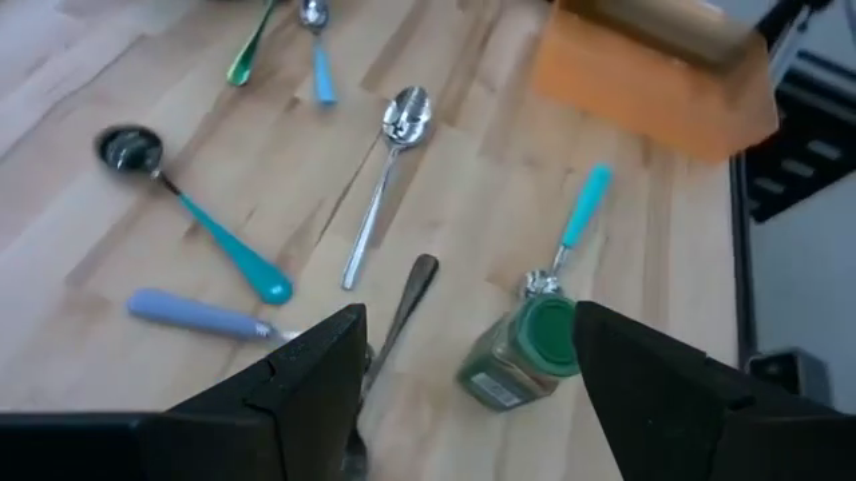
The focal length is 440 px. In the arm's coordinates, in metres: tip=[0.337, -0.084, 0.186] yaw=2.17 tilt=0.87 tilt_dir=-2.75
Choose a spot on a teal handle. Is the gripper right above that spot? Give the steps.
Teal handle: at (593, 194)
Going straight down, the gripper lands at: (376, 416)
Gap right in the image ≈ 0.189 m
Gap up in the image ≈ 0.199 m
Image right, in the arm's axes = (cos(yaw), sin(yaw)) = (cos(2.17), sin(2.17)) = (-0.564, 0.826)
Image up, in the arm's axes = (-sin(yaw), cos(yaw)) = (-0.826, -0.564)
Move = gap right · image right + gap up · image up = 0.189 · (-0.564, 0.826) + 0.199 · (-0.826, -0.564) = (-0.271, 0.044) m
Target = tip + move = (0.337, -0.084) + (-0.271, 0.044) = (0.066, -0.040) m
Distance to move = √((-0.271)² + 0.044²) = 0.275 m
Lined up (within 0.02 m)? 0.275 ≥ 0.02, so no
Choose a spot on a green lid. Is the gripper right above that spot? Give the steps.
Green lid: at (545, 314)
Going straight down, the gripper lands at: (376, 416)
Gap right in the image ≈ 0.072 m
Gap up in the image ≈ 0.039 m
Image right, in the arm's axes = (cos(yaw), sin(yaw)) = (cos(2.17), sin(2.17)) = (-0.564, 0.826)
Image up, in the arm's axes = (-sin(yaw), cos(yaw)) = (-0.826, -0.564)
Move = gap right · image right + gap up · image up = 0.072 · (-0.564, 0.826) + 0.039 · (-0.826, -0.564) = (-0.073, 0.037) m
Target = tip + move = (0.337, -0.084) + (-0.073, 0.037) = (0.264, -0.047) m
Distance to move = √((-0.073)² + 0.037²) = 0.082 m
Lined up (within 0.02 m)? 0.082 ≥ 0.02, so no
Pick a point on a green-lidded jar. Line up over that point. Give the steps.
Green-lidded jar: at (522, 358)
Going straight down, the gripper lands at: (376, 416)
Gap right in the image ≈ 0.062 m
Gap up in the image ≈ 0.020 m
Image right, in the arm's axes = (cos(yaw), sin(yaw)) = (cos(2.17), sin(2.17)) = (-0.564, 0.826)
Image up, in the arm's axes = (-sin(yaw), cos(yaw)) = (-0.826, -0.564)
Move = gap right · image right + gap up · image up = 0.062 · (-0.564, 0.826) + 0.020 · (-0.826, -0.564) = (-0.051, 0.040) m
Target = tip + move = (0.337, -0.084) + (-0.051, 0.040) = (0.286, -0.044) m
Distance to move = √((-0.051)² + 0.040²) = 0.065 m
Lined up already (within 0.02 m)? 0.065 ≥ 0.02, so no
